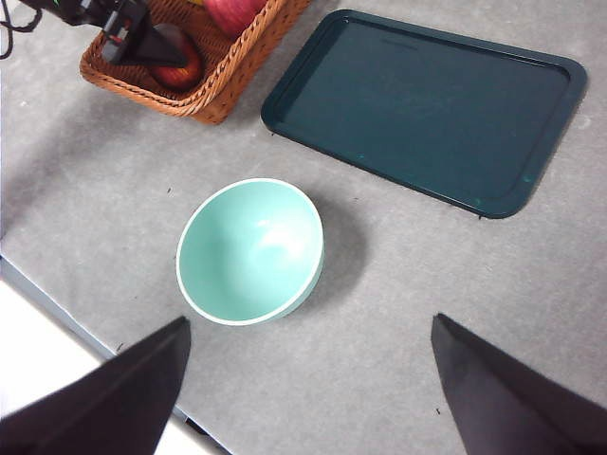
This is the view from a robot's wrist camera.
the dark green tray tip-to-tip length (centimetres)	26.7
